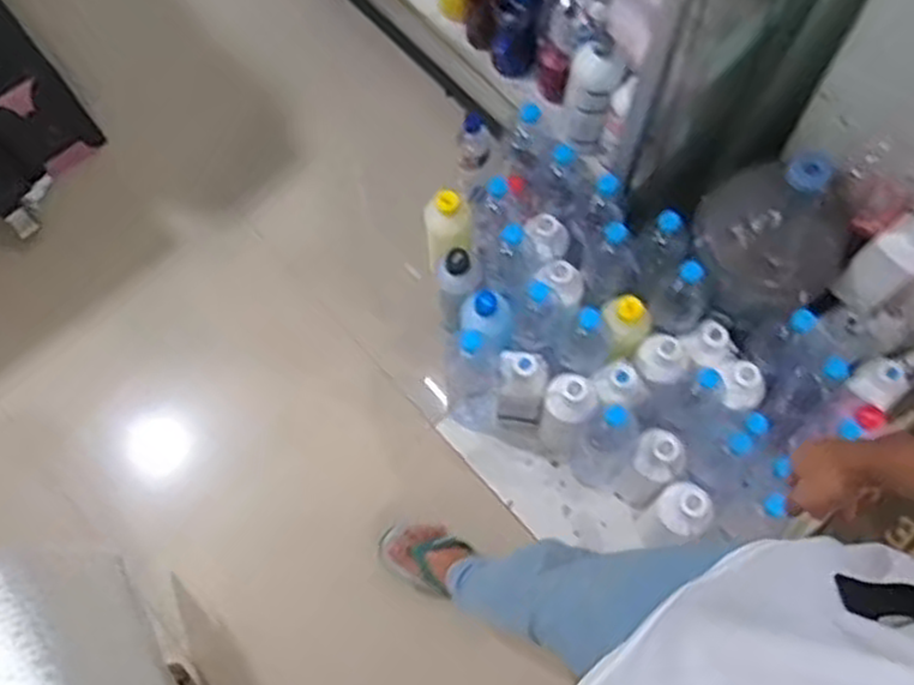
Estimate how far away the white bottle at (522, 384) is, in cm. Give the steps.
Opposite edges: (522, 351), (522, 427)
Actual span ≈ 13.2 cm
Apparent span = 427 − 351 = 76 px
Focal length ≈ 830 px
Distance = focal length × actual span ÷ apparent span = 830 × 13.2 ÷ 76 = 144.2 cm
